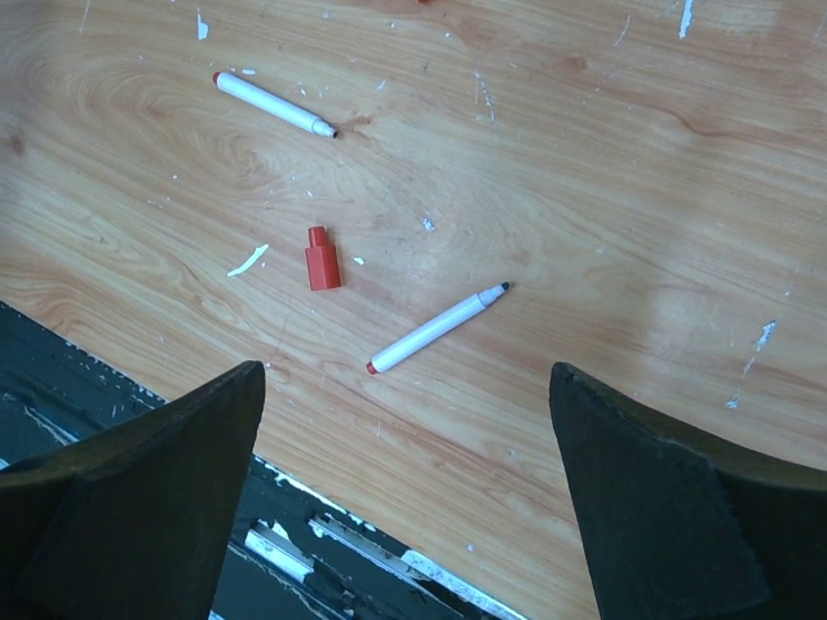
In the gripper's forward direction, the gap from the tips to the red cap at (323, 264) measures 10.8 cm.
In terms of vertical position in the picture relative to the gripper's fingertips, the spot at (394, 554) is further down.
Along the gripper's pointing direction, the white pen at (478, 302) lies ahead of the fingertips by 7.8 cm.
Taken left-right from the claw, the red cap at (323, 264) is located 3.9 cm left.
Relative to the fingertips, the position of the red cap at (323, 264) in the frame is higher.
